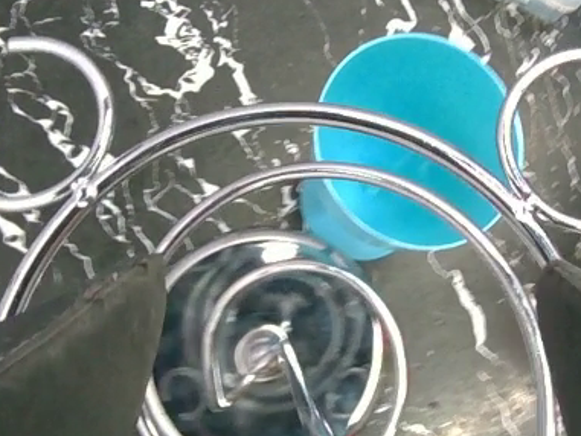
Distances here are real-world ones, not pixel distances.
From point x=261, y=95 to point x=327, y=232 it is ten centimetres.
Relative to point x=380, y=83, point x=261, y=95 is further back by fourteen centimetres.
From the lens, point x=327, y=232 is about forty centimetres away.
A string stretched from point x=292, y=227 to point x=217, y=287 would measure six centimetres.
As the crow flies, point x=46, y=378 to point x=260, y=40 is thirty-five centimetres.
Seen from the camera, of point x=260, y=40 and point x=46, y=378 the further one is point x=260, y=40.
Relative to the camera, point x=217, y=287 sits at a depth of thirty-nine centimetres.
